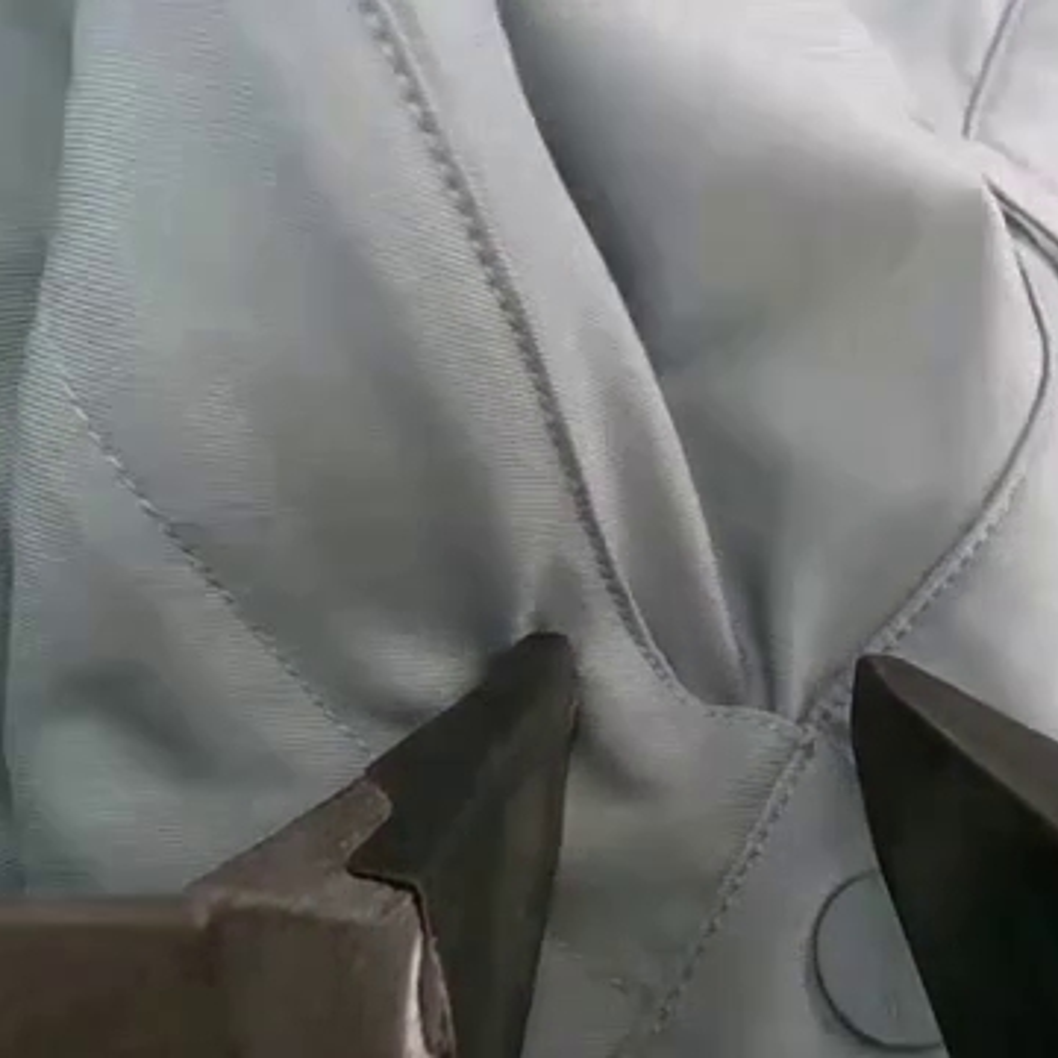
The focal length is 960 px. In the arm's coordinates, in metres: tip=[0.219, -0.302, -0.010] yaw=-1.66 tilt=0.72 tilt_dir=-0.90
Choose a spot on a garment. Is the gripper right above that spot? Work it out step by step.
Garment: at (692, 662)
Where the gripper would land: (701, 704)
Gap right in the image ≈ -0.003 m
Gap up in the image ≈ 0.005 m
Image right, in the arm's axes = (cos(yaw), sin(yaw)) = (cos(-1.66), sin(-1.66)) = (-0.089, -0.996)
Image up, in the arm's axes = (-sin(yaw), cos(yaw)) = (0.996, -0.089)
Move = gap right × image right + gap up × image up = -0.003 × (-0.089, -0.996) + 0.005 × (0.996, -0.089) = (0.005, 0.003) m
Target = tip + move = (0.219, -0.302) + (0.005, 0.003) = (0.224, -0.299) m
Length of the move = √(0.005² + 0.003²) = 0.006 m
Lined up (within 0.02 m)? 0.006 < 0.02, so yes
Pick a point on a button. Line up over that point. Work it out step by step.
Button: at (871, 956)
Where the gripper would land: (701, 704)
Gap right in the image ≈ 0.017 m
Gap up in the image ≈ -0.029 m
Image right, in the arm's axes = (cos(yaw), sin(yaw)) = (cos(-1.66), sin(-1.66)) = (-0.089, -0.996)
Image up, in the arm's axes = (-sin(yaw), cos(yaw)) = (0.996, -0.089)
Move = gap right × image right + gap up × image up = 0.017 × (-0.089, -0.996) + (-0.029) × (0.996, -0.089) = (-0.030, -0.014) m
Target = tip + move = (0.219, -0.302) + (-0.030, -0.014) = (0.189, -0.316) m
Length of the move = √((-0.030)² + (-0.014)²) = 0.033 m
Lined up already (within 0.02 m)? 0.033 ≥ 0.02, so no
